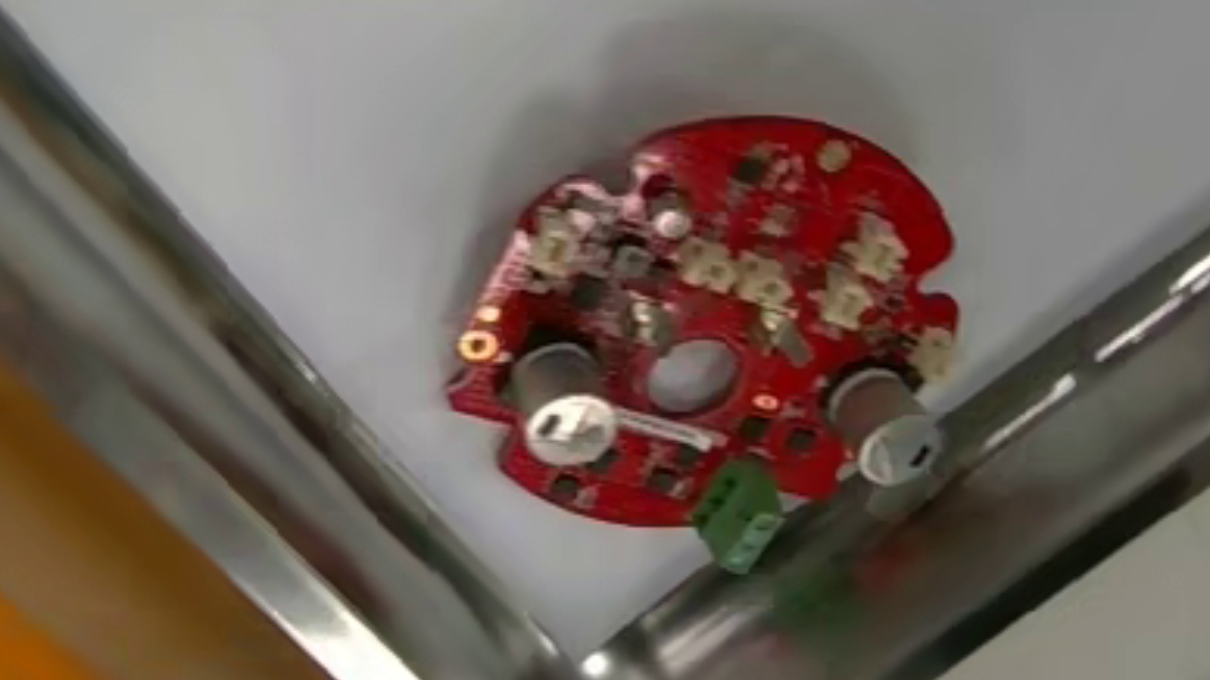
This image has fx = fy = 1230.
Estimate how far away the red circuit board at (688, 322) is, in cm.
22.4
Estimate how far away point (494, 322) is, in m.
0.215
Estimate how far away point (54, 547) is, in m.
0.223
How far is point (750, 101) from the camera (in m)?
0.218
